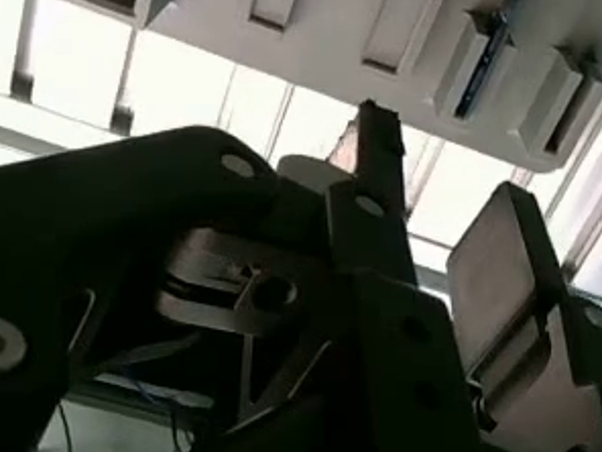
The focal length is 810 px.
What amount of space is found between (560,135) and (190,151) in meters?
0.210

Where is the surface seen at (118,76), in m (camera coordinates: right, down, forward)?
(-0.070, -0.058, 0.322)

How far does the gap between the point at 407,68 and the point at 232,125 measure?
77 millimetres

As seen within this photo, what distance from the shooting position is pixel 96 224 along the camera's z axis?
9.2cm

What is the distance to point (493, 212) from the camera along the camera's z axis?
15.2 centimetres

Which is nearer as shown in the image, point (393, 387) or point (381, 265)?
point (393, 387)

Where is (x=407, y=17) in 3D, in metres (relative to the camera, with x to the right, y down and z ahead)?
(0.038, -0.074, 0.284)

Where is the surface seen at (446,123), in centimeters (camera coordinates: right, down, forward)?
(5.7, -4.0, 31.0)

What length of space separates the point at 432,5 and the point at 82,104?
0.144 m

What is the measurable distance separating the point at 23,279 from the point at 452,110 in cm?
22.4

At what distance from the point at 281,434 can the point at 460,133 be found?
24.6 cm

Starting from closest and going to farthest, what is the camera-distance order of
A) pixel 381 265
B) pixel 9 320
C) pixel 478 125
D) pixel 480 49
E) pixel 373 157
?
1. pixel 9 320
2. pixel 381 265
3. pixel 373 157
4. pixel 480 49
5. pixel 478 125

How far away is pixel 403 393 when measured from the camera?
82mm

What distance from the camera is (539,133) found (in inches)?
11.29

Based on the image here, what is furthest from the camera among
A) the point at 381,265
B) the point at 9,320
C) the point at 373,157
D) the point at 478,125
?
the point at 478,125

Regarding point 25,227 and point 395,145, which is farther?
point 395,145

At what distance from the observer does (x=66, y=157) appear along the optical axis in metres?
0.100

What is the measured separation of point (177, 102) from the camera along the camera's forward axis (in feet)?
1.068

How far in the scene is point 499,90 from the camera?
0.301 m

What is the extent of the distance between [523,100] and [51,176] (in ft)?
0.781

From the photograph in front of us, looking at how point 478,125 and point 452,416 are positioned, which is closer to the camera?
point 452,416

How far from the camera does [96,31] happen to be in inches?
12.33

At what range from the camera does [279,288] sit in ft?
0.372
